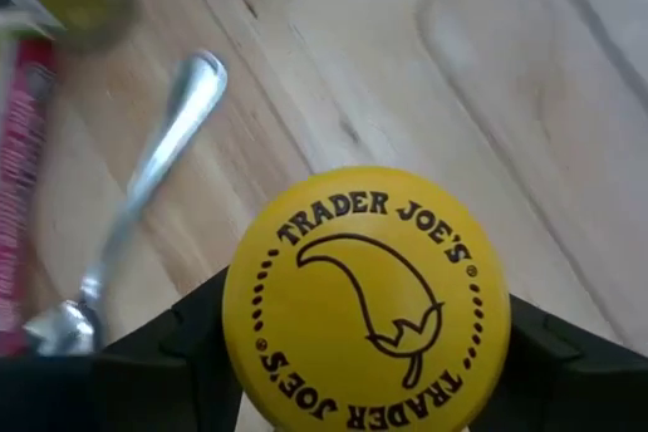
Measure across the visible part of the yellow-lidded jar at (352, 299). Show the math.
True size ≈ 4.9 cm
Edge pixels: (222, 299), (509, 299)
Apparent size = 509 − 222 = 287 px
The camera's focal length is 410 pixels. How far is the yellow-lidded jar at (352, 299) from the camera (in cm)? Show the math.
Depth = focal length × true size ÷ apparent size = 410 × 4.9 ÷ 287 = 7.0 cm
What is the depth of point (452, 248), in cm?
7.1
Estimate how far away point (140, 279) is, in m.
0.177
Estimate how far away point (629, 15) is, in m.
0.197
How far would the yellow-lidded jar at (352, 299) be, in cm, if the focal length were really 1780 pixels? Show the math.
Depth = focal length × true size ÷ apparent size = 1780 × 4.9 ÷ 287 = 30.4 cm
